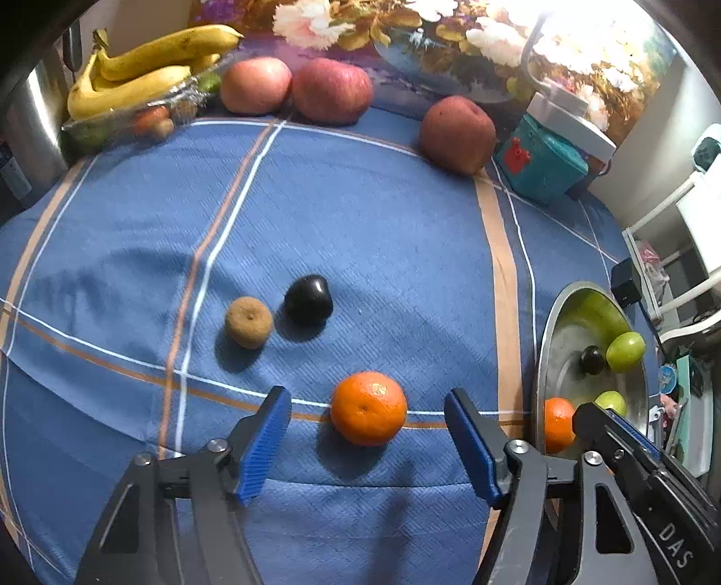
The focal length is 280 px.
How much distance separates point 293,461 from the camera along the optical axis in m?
0.126

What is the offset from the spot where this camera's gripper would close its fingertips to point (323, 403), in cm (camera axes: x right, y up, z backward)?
(-2.2, -1.1, -1.0)

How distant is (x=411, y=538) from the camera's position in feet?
0.400

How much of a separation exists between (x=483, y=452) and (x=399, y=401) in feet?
0.181

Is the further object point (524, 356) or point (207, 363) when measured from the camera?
point (524, 356)

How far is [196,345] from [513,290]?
0.732ft

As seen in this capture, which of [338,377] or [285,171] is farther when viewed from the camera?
[285,171]

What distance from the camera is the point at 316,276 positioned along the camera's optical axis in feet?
0.476

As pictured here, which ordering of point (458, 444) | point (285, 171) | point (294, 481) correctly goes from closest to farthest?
point (458, 444) < point (294, 481) < point (285, 171)

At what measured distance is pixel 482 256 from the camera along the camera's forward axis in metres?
0.199

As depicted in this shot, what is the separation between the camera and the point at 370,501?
127mm

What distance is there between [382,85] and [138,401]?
14.16 inches

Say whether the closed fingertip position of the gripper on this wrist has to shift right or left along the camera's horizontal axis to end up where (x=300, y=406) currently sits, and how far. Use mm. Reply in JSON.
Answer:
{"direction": "left", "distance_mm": 33}

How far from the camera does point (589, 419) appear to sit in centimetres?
9.7

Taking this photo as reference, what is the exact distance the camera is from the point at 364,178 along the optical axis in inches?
7.83

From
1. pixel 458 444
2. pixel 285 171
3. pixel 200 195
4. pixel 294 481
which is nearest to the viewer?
pixel 458 444

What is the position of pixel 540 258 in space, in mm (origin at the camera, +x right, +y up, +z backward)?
(169, 57, -225)

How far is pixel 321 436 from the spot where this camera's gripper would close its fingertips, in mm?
36

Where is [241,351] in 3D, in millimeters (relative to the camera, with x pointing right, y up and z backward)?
(-67, -19, -138)

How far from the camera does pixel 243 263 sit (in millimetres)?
153

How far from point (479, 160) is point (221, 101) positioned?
264mm

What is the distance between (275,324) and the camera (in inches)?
5.81

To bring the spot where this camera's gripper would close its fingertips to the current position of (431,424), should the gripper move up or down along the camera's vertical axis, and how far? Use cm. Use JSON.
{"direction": "down", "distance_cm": 2.8}

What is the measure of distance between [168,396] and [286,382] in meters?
0.069

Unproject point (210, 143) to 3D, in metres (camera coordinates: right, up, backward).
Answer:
(-0.135, 0.152, -0.179)

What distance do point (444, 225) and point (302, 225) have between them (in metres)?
0.108
